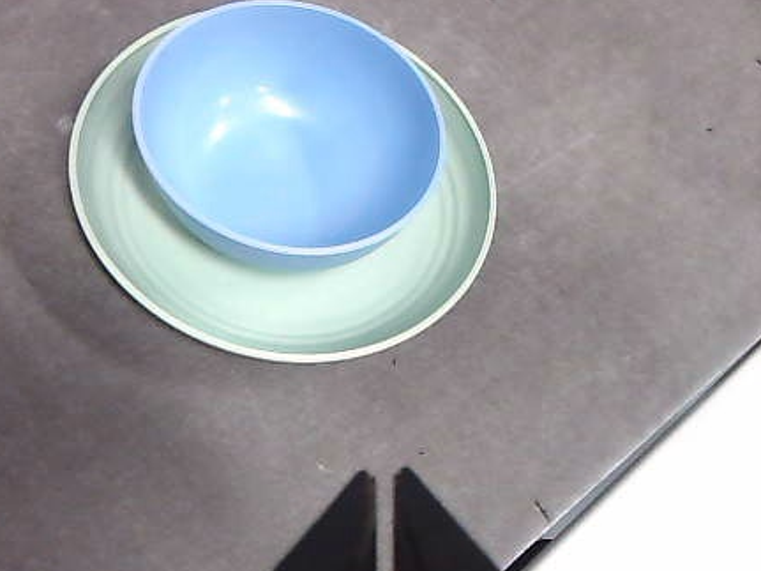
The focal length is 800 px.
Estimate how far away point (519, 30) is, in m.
0.49
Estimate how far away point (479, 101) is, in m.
0.46
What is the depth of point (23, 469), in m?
0.32
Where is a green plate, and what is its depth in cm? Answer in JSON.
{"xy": [359, 308], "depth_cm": 38.0}
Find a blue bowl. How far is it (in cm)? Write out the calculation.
Location: (288, 128)
Opposite edges: (210, 10), (370, 250)
Apparent size = sqrt((370 - 210)^2 + (250 - 10)^2) = 288 px
True size ≈ 13.7 cm
Distance = focal length * true size / apparent size = 800 * 13.7 / 288 = 38.1 cm
